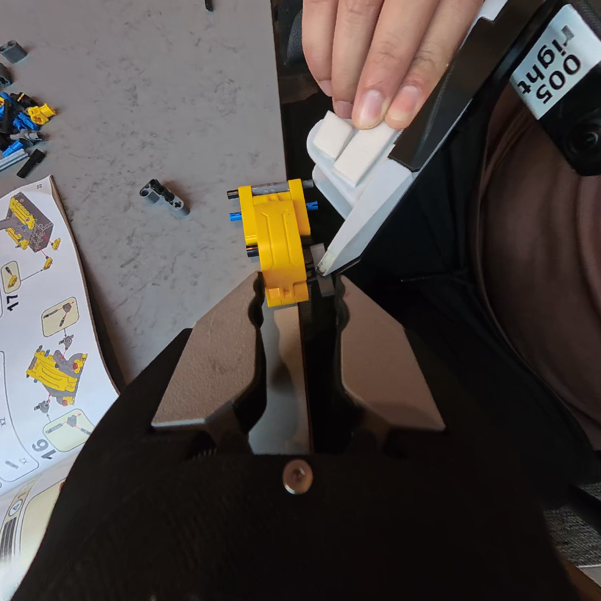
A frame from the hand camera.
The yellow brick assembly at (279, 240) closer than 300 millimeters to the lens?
Yep
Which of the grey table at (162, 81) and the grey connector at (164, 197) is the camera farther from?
the grey table
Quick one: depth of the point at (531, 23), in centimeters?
I'd estimate 10.2 centimeters.
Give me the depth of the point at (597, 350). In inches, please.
It's about 6.8 inches away.
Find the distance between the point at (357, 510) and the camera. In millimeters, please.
The depth is 45 millimeters.
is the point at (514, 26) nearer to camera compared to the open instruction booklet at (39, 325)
Yep
